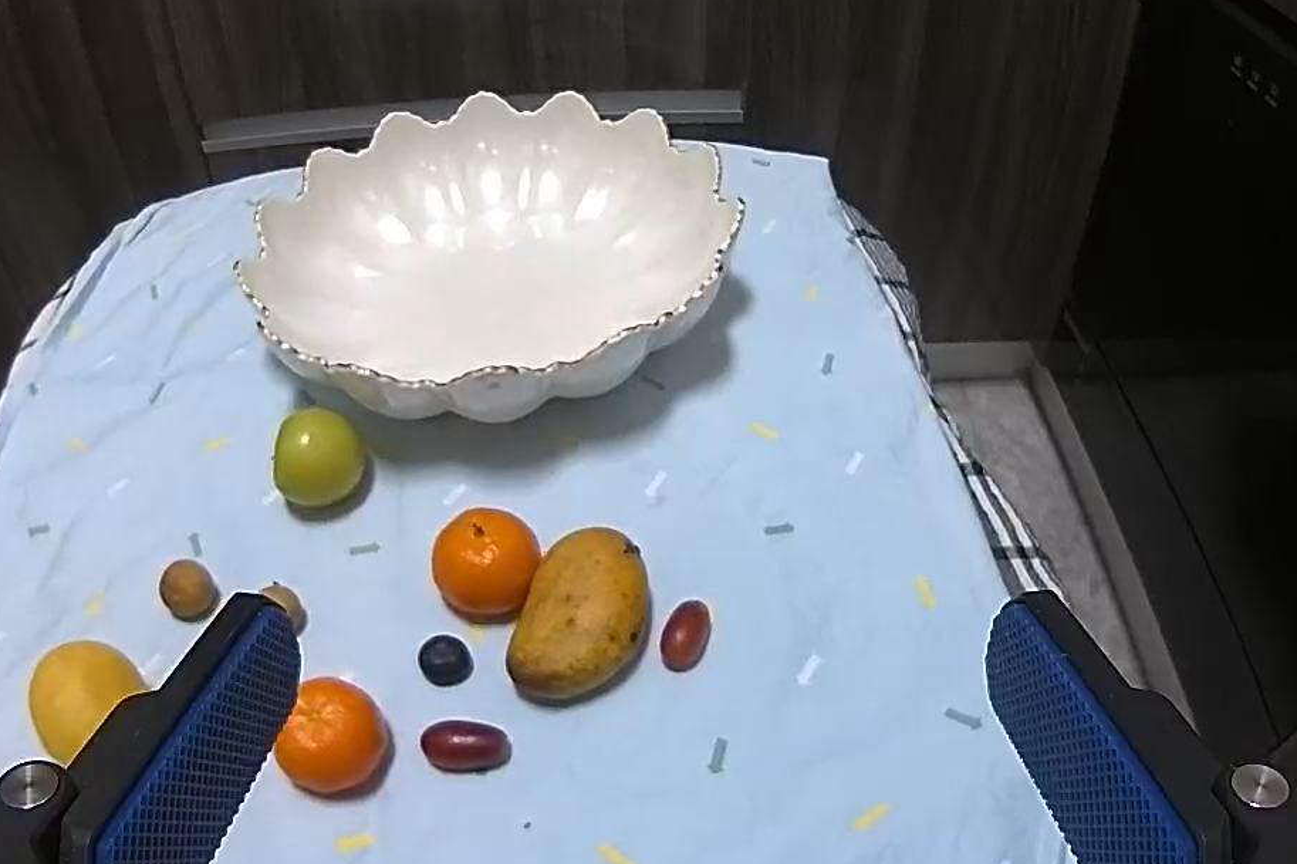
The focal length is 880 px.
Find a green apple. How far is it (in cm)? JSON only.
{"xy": [316, 455], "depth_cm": 38.5}
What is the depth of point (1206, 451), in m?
0.69
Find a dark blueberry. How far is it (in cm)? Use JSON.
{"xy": [448, 661], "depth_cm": 33.2}
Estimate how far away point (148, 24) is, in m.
0.76
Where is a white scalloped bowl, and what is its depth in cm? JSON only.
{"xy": [485, 249], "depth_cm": 55.4}
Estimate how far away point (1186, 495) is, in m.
0.72
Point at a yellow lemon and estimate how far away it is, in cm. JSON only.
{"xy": [81, 698], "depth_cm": 26.7}
